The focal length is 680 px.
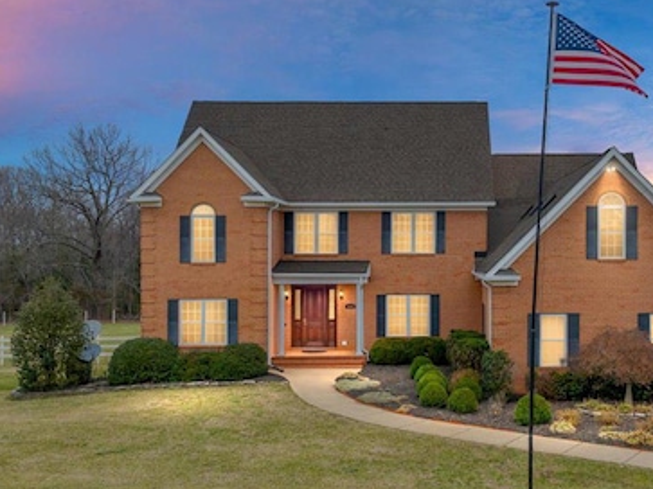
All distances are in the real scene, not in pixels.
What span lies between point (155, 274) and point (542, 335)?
14.8 meters

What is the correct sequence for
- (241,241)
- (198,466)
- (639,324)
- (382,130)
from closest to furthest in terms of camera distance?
(198,466), (639,324), (241,241), (382,130)

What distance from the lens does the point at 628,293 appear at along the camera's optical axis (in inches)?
804

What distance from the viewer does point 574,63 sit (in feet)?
37.6

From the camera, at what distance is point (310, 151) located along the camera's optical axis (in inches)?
1212

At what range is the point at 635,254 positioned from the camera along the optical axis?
67.0ft

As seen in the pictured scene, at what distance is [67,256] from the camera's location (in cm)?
6931

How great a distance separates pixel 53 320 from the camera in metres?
24.2

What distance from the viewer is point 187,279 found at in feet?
88.4

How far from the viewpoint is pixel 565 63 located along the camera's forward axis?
1143 centimetres

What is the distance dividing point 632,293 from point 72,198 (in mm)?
56072

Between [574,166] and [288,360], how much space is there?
15.7 metres

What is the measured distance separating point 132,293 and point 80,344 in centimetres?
4540

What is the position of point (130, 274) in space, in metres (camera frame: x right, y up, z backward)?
(-18.54, -2.91, -68.20)

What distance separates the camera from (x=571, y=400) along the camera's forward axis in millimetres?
19841

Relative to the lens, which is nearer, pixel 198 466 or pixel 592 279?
pixel 198 466

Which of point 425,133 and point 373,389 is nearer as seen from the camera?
point 373,389

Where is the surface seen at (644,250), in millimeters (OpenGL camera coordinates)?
(9989, -176, -20381)

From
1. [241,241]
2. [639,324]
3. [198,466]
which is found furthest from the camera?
[241,241]

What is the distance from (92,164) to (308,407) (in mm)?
51473

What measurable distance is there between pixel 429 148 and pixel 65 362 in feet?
55.3

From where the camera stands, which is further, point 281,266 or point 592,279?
point 281,266

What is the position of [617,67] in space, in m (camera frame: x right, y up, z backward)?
(5.21, 3.19, -11.79)
